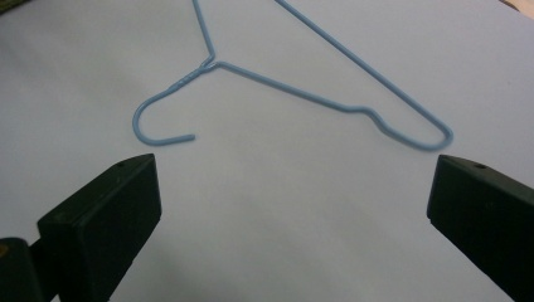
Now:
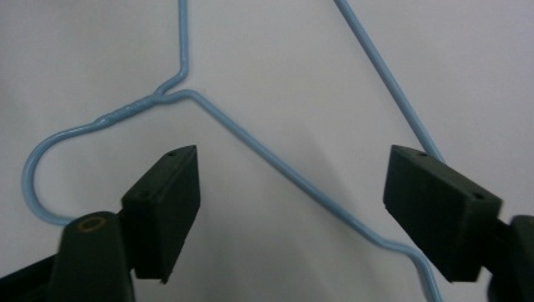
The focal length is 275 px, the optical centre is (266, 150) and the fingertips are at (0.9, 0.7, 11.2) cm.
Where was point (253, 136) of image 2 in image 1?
[263, 77]
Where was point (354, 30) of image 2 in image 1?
[300, 18]
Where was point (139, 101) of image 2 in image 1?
[191, 72]
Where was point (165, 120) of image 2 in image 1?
[209, 79]
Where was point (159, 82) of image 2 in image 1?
[200, 61]
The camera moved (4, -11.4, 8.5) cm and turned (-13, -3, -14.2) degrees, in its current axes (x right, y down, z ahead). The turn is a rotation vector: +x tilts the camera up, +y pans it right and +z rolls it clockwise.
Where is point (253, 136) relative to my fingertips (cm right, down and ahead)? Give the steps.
In image 1: (263, 77)
Lens distortion: small
With the camera's turn undone = (263, 77) rotated by (13, 3, 14.2) degrees = (306, 9)
Parallax in y = 9 - 136 = -127 px
Pixels from centre = 9 - 150 = -141 px
Depth = (focal length * move down - pixels from centre * move ahead) / parallax = (275 * (-11.4) - (-141) * 8.5) / (-127) = (-3135 - (-1198.5)) / (-127) = -1936.5 / (-127) = 15.2 cm
Right of the camera = (x - centre x) * depth / focal length = (253 - 266) * 15.2 / 275 = -0.7 cm
Down from the camera = (y - centre y) * depth / focal length = (136 - 150) * 15.2 / 275 = -0.8 cm
From the fingertips = (right, down, depth) - fingertips = (-0.7, -0.8, 15.2) - (0.9, 0.7, 11.2) = (-1.6, -1.5, 4.0) cm
Between the fingers? no
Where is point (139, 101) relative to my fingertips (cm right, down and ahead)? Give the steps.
In image 1: (191, 72)
Lens distortion: small
With the camera's turn undone = (191, 72) rotated by (13, 3, 14.2) degrees = (231, -16)
Parallax in y = -16 - 101 = -117 px
Pixels from centre = -16 - 150 = -166 px
Depth = (focal length * move down - pixels from centre * move ahead) / parallax = (275 * (-11.4) - (-166) * 8.5) / (-117) = (-3135 - (-1411)) / (-117) = -1724 / (-117) = 14.7 cm
Right of the camera = (x - centre x) * depth / focal length = (139 - 266) * 14.7 / 275 = -6.8 cm
Down from the camera = (y - centre y) * depth / focal length = (101 - 150) * 14.7 / 275 = -2.6 cm
From the fingertips = (right, down, depth) - fingertips = (-6.8, -2.6, 14.7) - (0.9, 0.7, 11.2) = (-7.7, -3.3, 3.5) cm
Between the fingers? no
